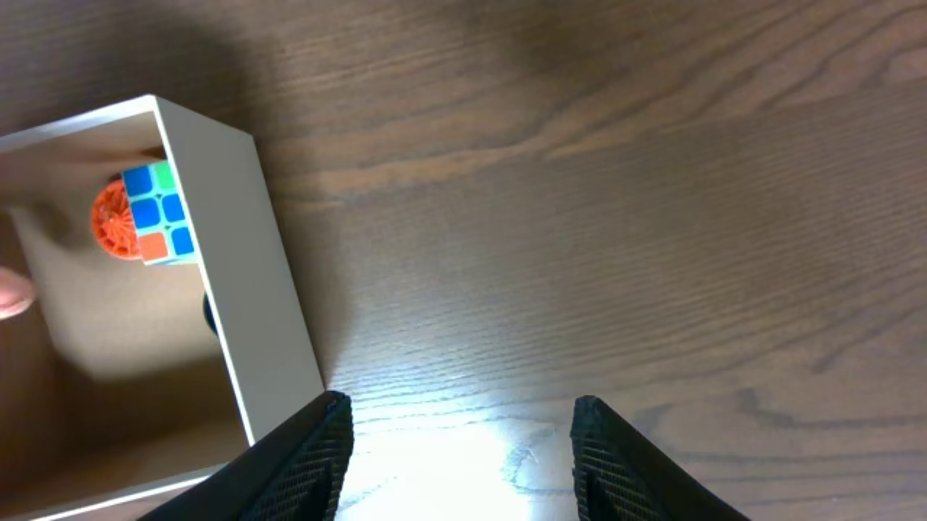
The remaining forward travel before the fingers are even with the colour cube is 7in.
Relative to my fingers, the box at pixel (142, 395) is on my left.
The ribbed orange toy sits 12in from the gripper's fingertips.
